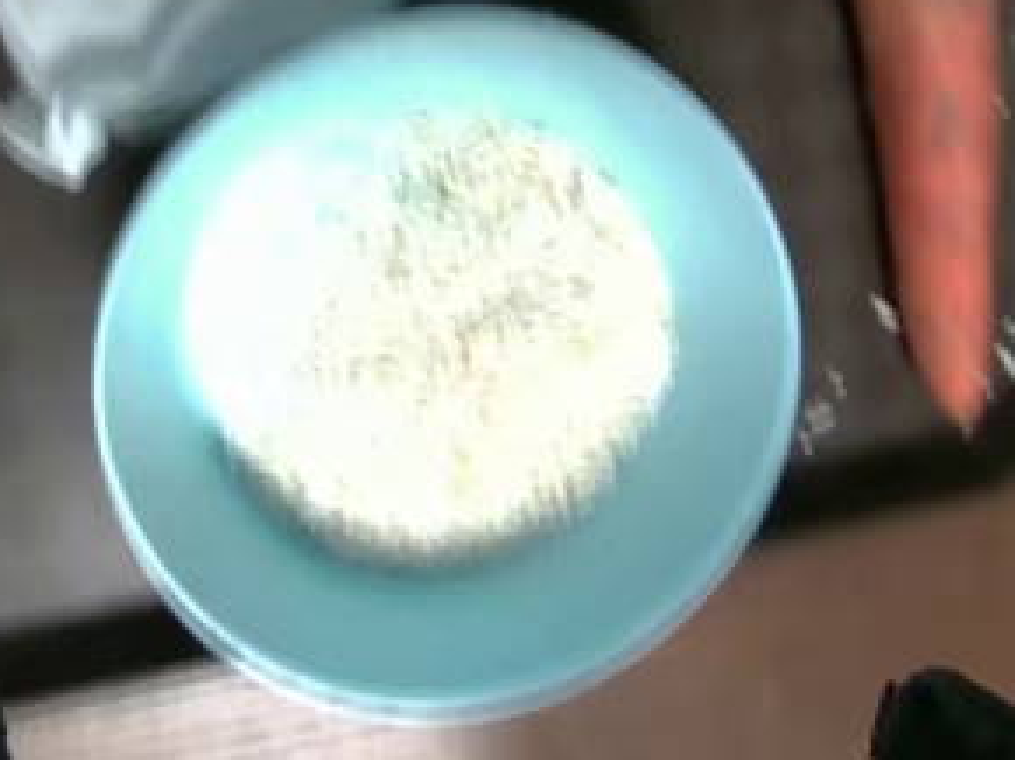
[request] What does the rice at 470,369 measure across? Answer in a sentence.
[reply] A gripper closing on the rice at 470,369 needs an opening of about 76mm.
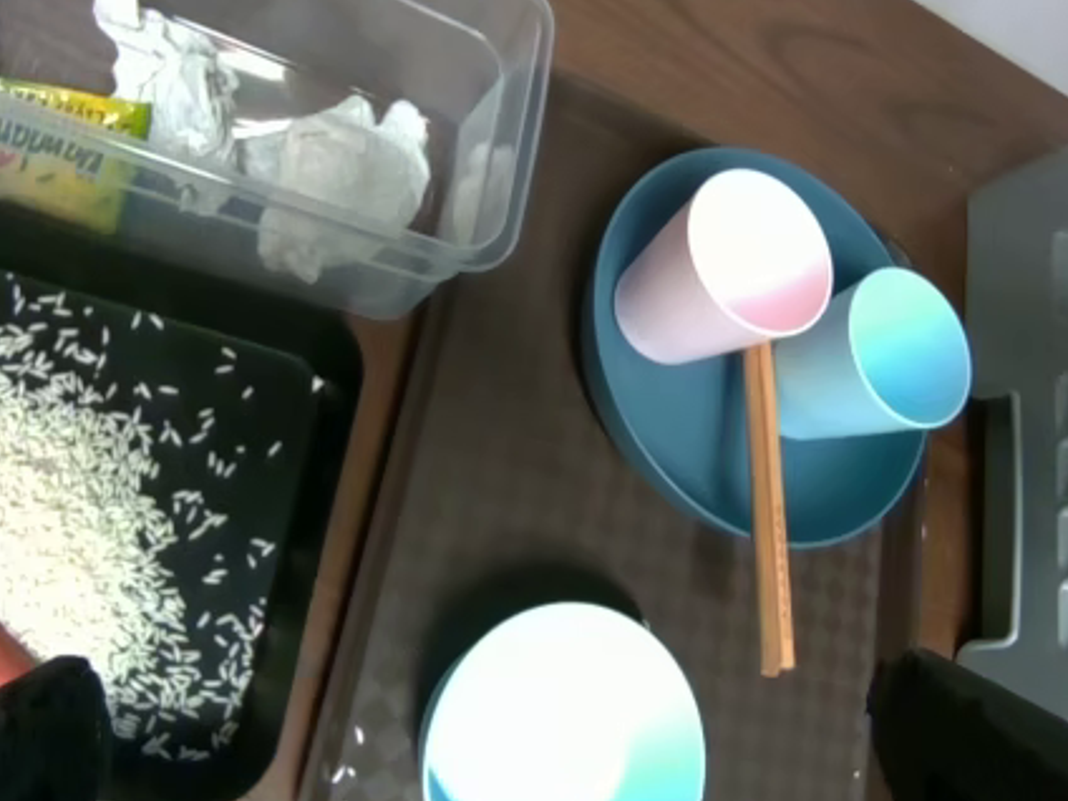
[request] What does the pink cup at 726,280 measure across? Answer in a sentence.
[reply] A gripper closing on the pink cup at 726,280 needs an opening of about 95mm.
